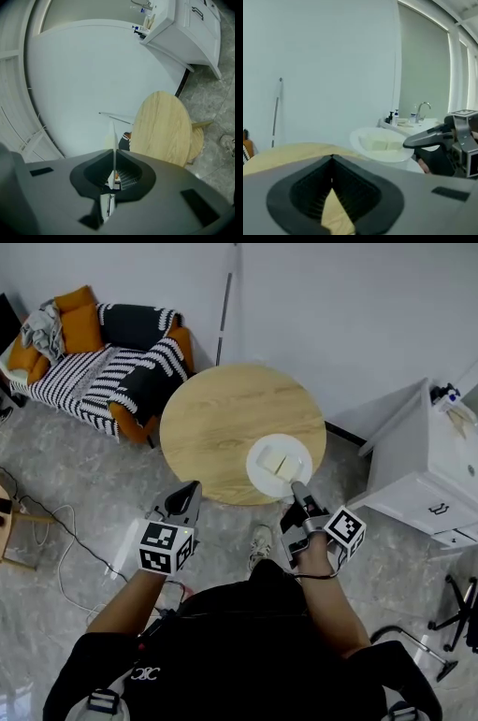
**Taking pixel <293, 44> as the reference, how far behind it is pixel <408, 27> in depth?**
around 0.483 metres

**What depth does the camera see pixel <309, 102> at?**
around 0.929 metres

**What is the depth value of pixel <383, 72>?**
around 1.155 metres

**How long would a straight line from pixel <408, 27> to pixel <309, 102> be?**
around 1.580 metres

